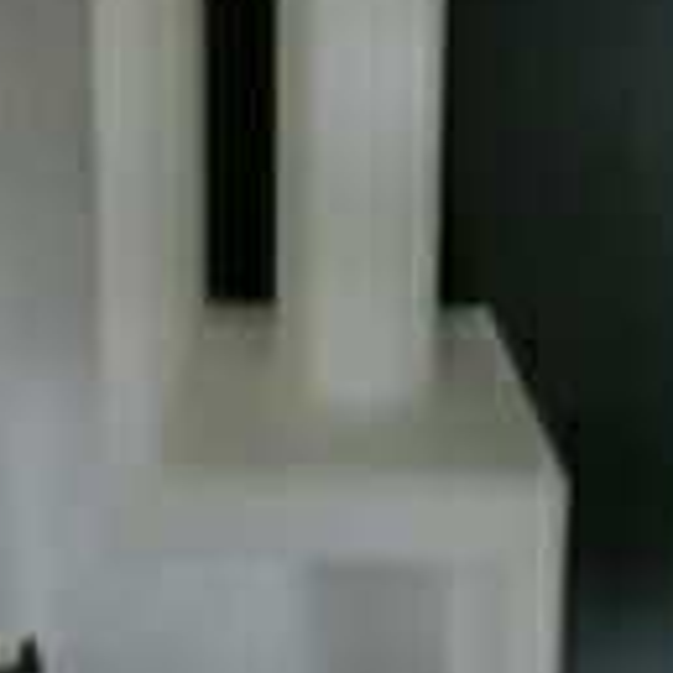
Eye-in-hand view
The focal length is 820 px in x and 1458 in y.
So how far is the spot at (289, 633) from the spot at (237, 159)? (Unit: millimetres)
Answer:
30mm.
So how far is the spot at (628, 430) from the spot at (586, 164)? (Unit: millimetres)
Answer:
18mm.
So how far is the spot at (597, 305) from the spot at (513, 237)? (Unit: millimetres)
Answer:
10mm.
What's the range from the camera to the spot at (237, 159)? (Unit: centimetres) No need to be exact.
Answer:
9cm.
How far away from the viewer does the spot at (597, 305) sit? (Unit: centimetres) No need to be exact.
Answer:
9cm.
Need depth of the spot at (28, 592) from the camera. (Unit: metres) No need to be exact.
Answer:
0.09m.
